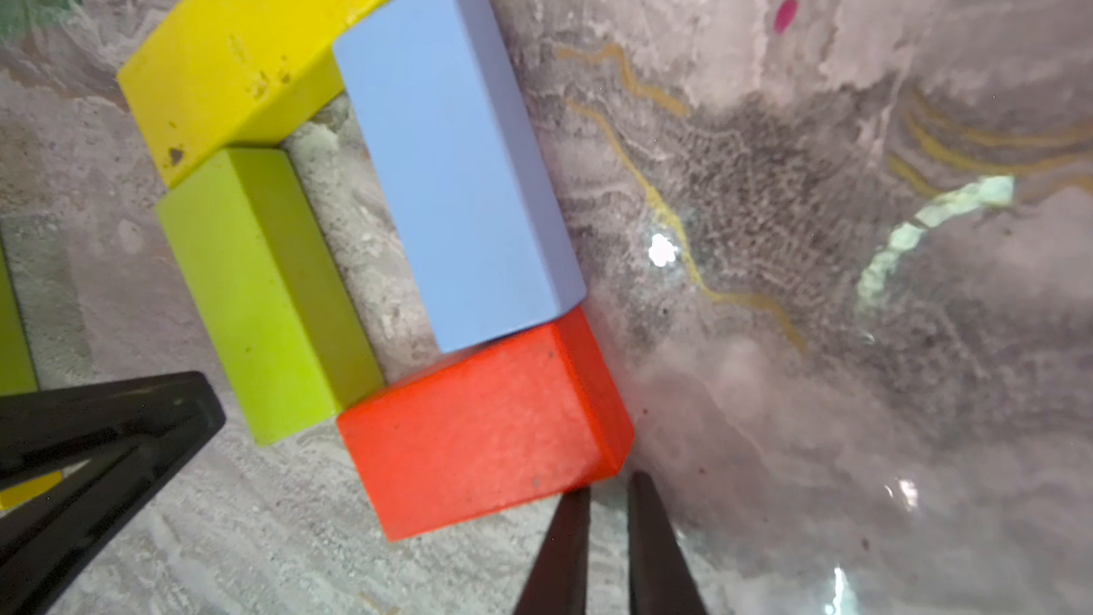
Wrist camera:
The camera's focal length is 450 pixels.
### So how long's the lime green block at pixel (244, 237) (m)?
0.060 m

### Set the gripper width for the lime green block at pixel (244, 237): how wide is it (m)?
0.032 m

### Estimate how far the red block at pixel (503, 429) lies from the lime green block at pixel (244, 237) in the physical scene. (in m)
0.071 m

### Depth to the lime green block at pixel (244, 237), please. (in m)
0.101 m

